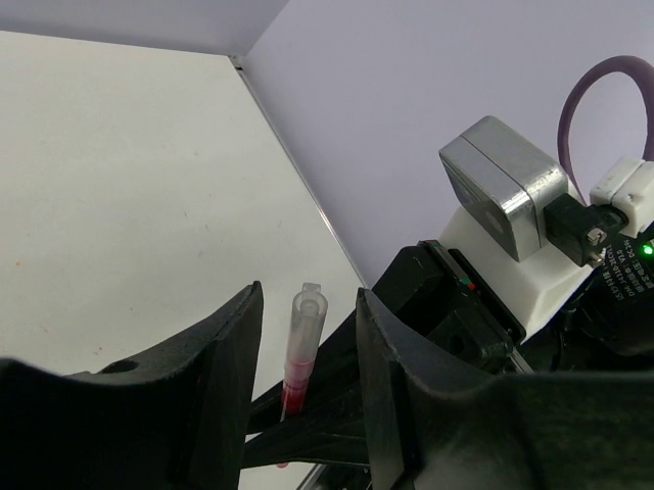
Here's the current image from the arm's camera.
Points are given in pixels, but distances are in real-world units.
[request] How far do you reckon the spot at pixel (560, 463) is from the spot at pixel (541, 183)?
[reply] 0.114 m
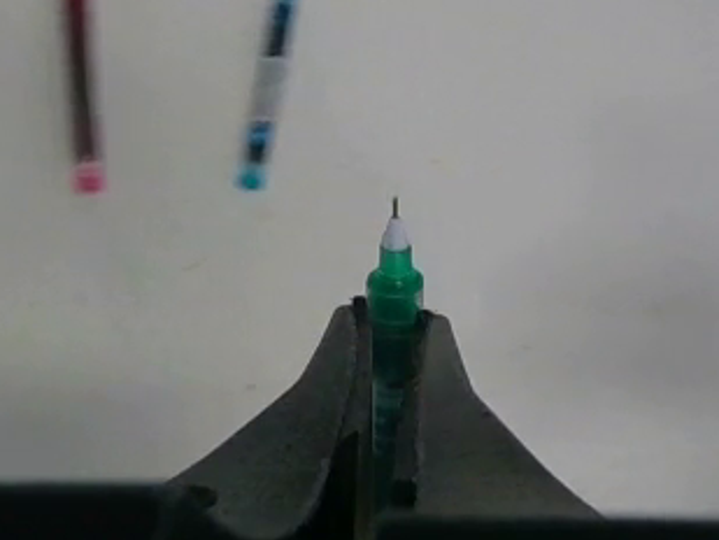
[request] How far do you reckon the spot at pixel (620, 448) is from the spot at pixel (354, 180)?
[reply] 0.255 m
